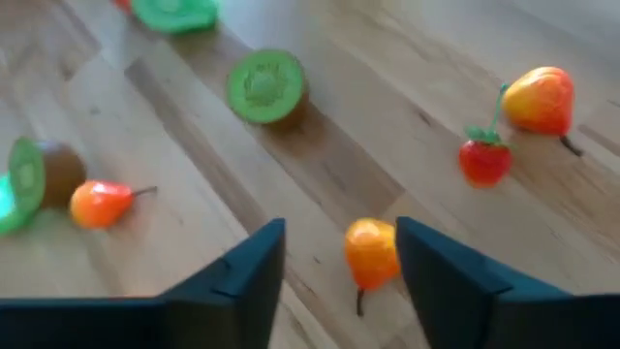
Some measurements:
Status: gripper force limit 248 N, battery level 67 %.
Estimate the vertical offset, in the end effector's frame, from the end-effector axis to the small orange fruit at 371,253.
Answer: down: 34 mm
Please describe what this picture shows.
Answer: A dark two-fingered gripper is positioned over a wood-patterned surface scattered with small fruit-like objects in orange, red, green and brown.
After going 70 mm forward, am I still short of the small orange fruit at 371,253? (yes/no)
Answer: no
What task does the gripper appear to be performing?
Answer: Apparently picking up a small object.
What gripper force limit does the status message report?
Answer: 248 N.
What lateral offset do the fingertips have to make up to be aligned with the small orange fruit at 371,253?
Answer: right: 16 mm
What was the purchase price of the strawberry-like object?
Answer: The photo cannot tell me that.
